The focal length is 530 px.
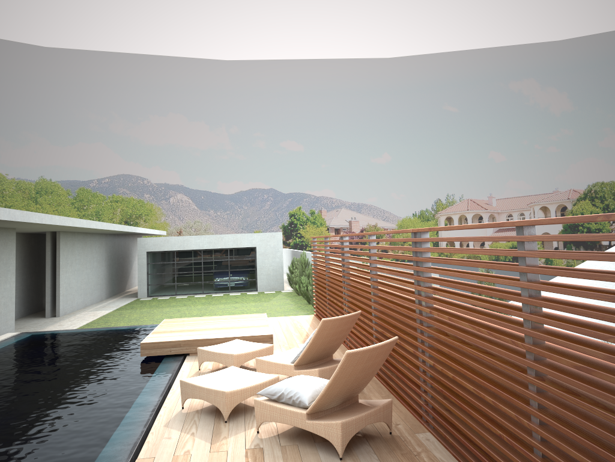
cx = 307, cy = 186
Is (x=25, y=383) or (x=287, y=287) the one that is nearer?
(x=25, y=383)

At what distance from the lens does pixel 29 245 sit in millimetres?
19771

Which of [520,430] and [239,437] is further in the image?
[239,437]

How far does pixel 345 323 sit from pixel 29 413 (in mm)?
3479

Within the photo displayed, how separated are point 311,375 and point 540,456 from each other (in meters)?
3.20

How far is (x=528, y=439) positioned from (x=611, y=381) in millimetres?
898

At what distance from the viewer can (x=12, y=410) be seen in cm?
569

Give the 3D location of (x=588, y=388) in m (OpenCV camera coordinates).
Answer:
(1.28, 0.91, 2.41)

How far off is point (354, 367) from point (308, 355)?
184cm

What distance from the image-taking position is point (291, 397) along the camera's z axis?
4.51 meters

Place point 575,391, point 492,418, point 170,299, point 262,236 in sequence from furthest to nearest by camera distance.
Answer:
point 262,236, point 170,299, point 492,418, point 575,391

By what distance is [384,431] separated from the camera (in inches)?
182

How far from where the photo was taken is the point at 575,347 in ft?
8.19

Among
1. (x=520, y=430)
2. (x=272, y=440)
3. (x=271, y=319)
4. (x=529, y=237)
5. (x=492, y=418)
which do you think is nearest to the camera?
(x=529, y=237)

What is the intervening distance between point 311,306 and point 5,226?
9.81 meters

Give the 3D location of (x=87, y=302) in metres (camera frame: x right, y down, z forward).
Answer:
(-9.04, 4.75, 21.79)

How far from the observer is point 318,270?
11033 mm

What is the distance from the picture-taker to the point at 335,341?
20.2 feet

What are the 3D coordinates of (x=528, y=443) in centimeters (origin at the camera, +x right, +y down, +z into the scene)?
(128, 149, 308)

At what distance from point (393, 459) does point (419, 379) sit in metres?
0.95

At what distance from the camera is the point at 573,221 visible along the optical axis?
8.14 ft

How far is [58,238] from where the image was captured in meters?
18.8

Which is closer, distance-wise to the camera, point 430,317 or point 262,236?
point 430,317
